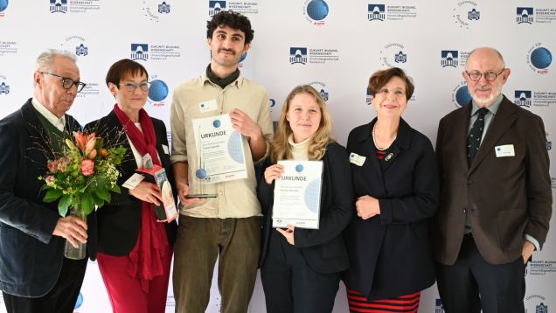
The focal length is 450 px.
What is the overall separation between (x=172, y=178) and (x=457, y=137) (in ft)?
5.94

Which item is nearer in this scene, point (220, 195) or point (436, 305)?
point (220, 195)

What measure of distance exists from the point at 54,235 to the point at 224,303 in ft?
3.58

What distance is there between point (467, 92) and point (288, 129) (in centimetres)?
150

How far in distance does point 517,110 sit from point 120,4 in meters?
2.81

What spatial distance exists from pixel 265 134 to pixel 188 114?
0.51 m

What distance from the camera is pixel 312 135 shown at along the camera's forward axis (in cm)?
268

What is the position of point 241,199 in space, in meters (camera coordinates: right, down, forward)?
(-0.22, 0.26, 2.74)

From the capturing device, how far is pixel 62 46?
10.9 ft

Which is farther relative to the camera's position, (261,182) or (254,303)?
(254,303)

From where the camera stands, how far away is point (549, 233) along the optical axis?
337 cm

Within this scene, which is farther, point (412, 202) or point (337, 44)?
point (337, 44)

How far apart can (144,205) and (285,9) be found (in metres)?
1.77

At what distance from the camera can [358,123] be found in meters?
3.38

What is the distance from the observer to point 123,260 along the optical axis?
2467 millimetres

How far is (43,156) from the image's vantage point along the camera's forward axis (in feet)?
7.56

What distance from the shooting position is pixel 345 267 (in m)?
2.57

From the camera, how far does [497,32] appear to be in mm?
3350

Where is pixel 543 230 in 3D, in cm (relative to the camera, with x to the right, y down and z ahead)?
(156, 43, 263)

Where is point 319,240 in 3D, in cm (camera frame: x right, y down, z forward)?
(23, 47, 251)

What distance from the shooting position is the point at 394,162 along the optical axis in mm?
2648
